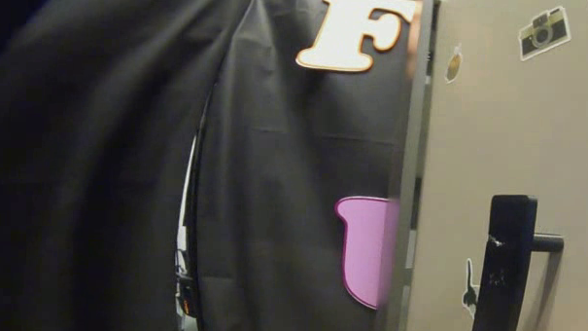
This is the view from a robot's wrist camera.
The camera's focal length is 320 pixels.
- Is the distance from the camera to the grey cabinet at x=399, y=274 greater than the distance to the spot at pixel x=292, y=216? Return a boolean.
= false
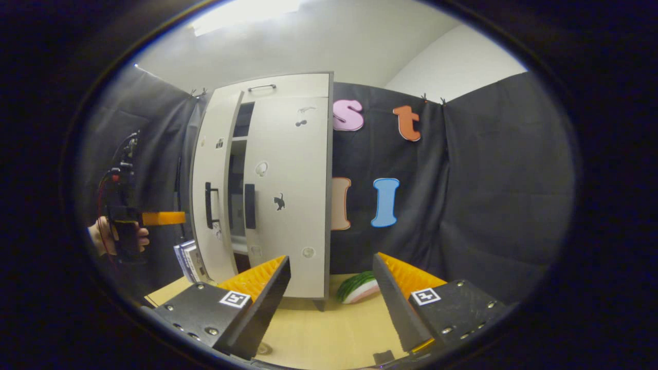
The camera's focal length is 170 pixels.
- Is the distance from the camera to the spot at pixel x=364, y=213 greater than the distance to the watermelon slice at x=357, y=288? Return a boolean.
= true
